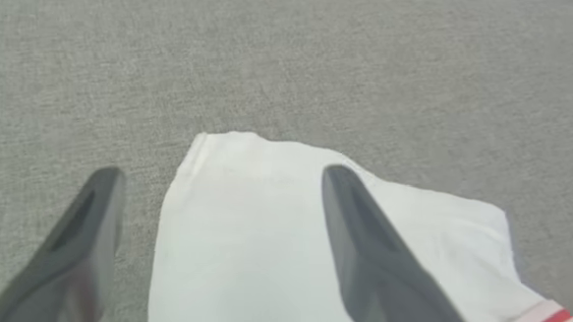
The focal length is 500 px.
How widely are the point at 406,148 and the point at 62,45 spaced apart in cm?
17.2

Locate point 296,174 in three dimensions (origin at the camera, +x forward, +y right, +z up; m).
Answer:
(0.209, 0.004, -0.005)

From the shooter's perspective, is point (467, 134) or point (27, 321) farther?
point (467, 134)

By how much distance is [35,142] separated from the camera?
0.20 m

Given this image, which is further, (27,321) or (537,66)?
(537,66)

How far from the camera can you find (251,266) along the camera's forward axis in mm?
184

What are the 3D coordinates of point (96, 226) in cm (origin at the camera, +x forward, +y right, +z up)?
(8.4, -3.3, -1.1)

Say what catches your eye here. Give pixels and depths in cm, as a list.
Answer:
- white sleeve (244, 304): 17.6 cm

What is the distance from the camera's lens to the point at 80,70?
0.23 meters

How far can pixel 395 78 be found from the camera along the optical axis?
0.26m

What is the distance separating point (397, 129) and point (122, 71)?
13.3cm

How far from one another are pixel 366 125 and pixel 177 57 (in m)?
0.10

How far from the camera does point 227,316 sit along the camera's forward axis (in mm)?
173

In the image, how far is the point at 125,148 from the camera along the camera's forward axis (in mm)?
204

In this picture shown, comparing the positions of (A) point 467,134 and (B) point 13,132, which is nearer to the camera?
(B) point 13,132

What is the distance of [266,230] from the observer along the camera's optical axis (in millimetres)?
193

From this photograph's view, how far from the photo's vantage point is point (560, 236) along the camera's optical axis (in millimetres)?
222

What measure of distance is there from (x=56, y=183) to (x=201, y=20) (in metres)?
0.12
